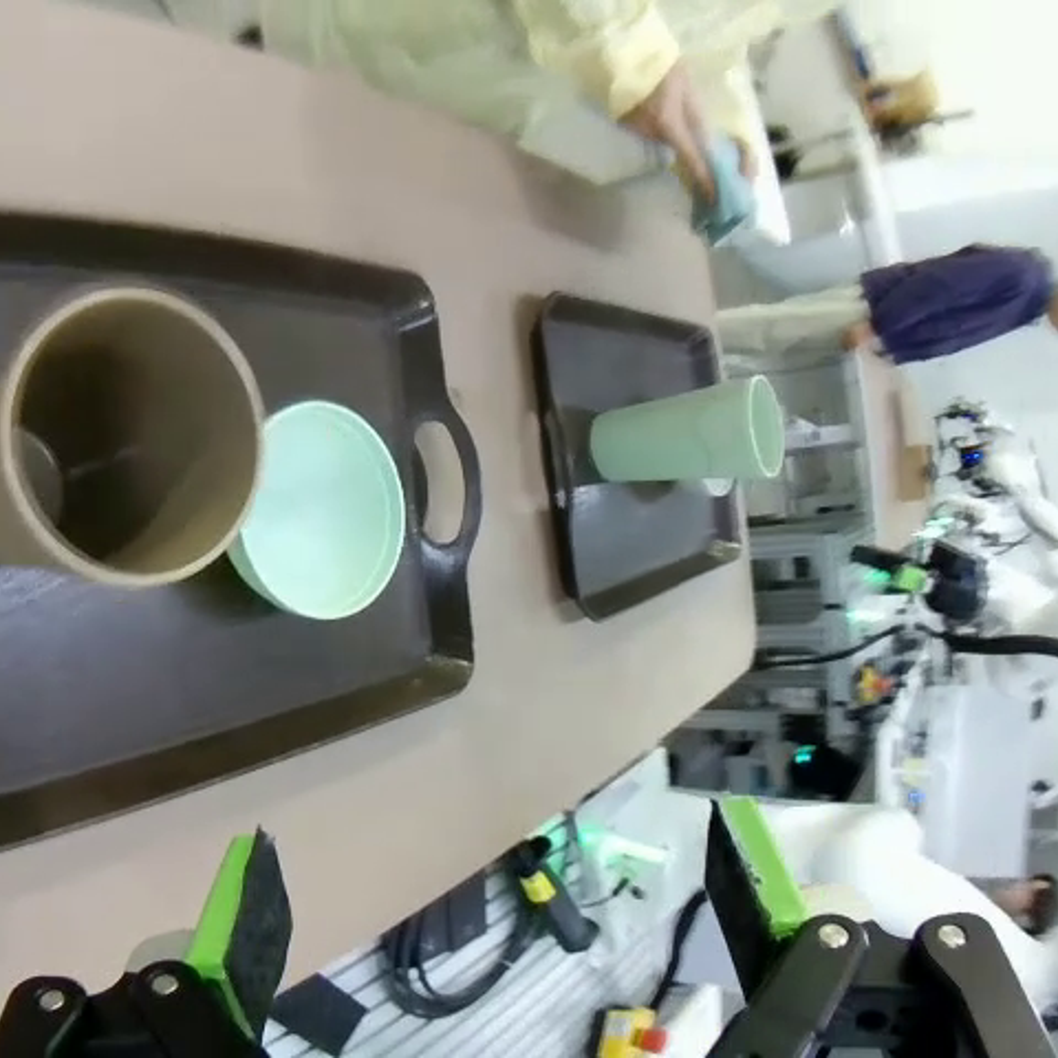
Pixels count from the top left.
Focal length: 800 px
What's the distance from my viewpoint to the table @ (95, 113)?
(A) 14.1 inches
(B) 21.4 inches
A
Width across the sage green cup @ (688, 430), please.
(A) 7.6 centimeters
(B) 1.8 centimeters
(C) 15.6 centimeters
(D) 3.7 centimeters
A
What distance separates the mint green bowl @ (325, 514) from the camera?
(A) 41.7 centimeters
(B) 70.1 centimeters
A
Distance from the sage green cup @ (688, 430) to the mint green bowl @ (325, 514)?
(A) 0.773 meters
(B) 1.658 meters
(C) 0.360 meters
C
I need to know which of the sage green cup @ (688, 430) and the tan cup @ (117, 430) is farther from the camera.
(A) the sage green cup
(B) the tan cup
A
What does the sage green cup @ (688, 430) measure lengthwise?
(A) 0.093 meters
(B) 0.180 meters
B
